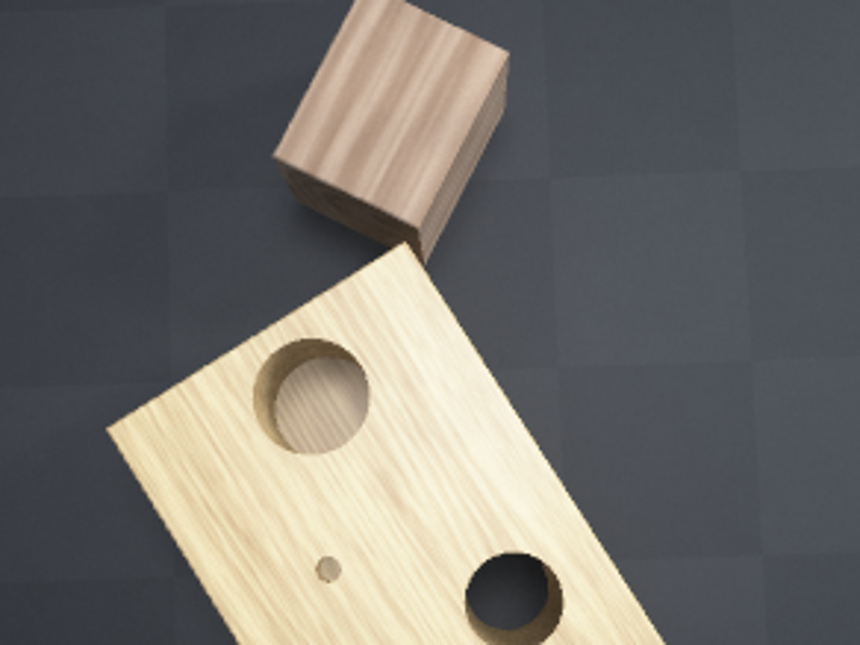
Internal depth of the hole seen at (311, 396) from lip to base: 3 cm
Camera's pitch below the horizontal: 80°
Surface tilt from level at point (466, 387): 0°
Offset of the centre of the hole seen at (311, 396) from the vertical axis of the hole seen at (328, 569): 4 cm
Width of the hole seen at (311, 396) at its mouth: 3 cm
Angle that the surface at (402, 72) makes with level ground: 0°
